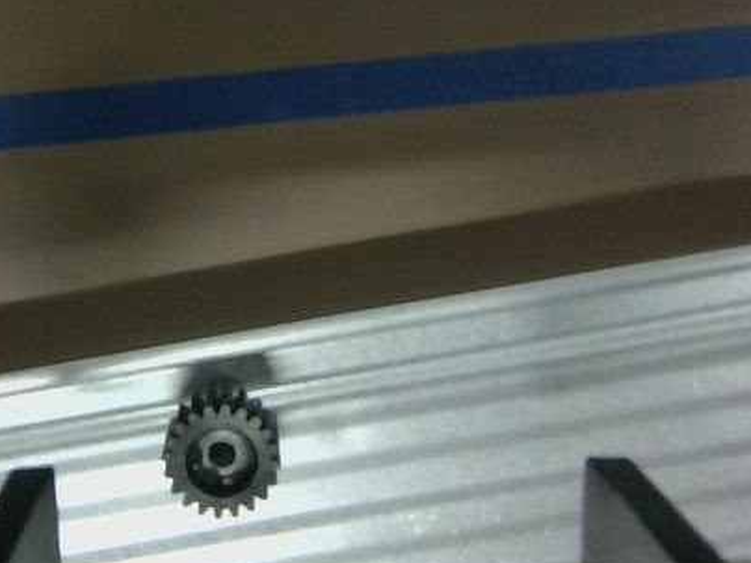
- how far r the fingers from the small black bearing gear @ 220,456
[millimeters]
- 18 millimeters in a straight line.
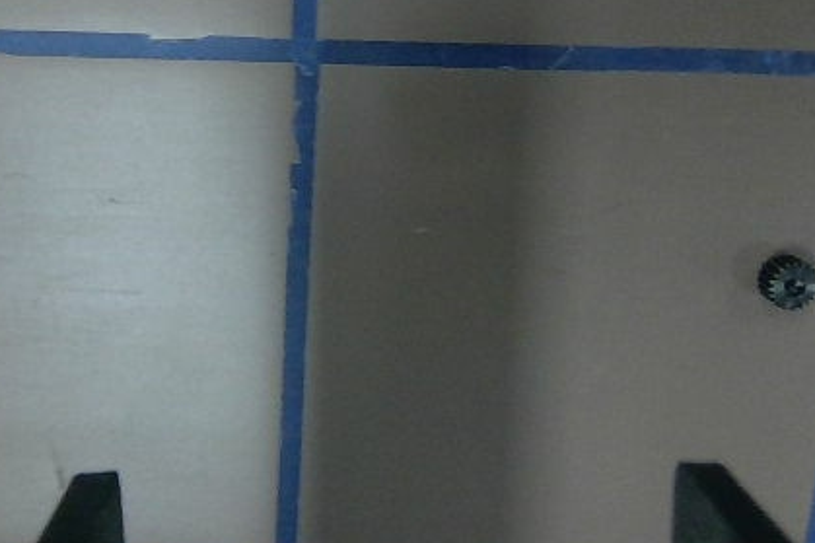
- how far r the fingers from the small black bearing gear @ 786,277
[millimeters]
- 283 millimeters in a straight line.
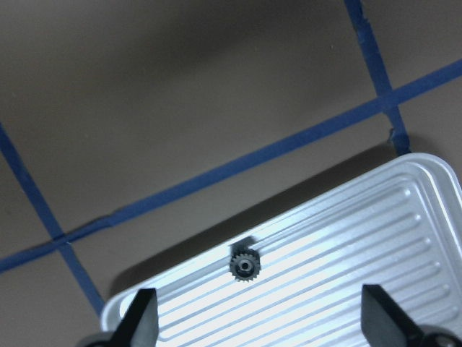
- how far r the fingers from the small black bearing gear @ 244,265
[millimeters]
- 65 millimeters in a straight line.
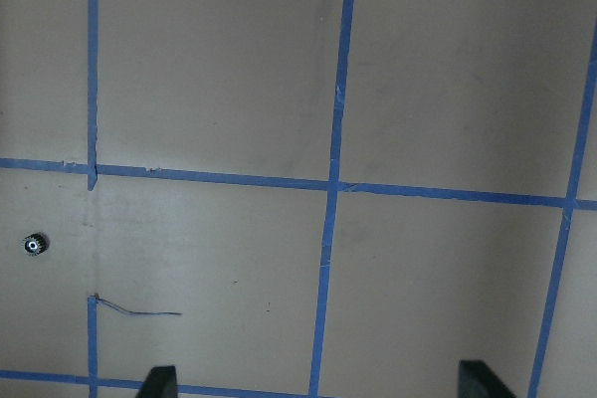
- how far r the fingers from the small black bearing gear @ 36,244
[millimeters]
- 415 millimeters in a straight line.
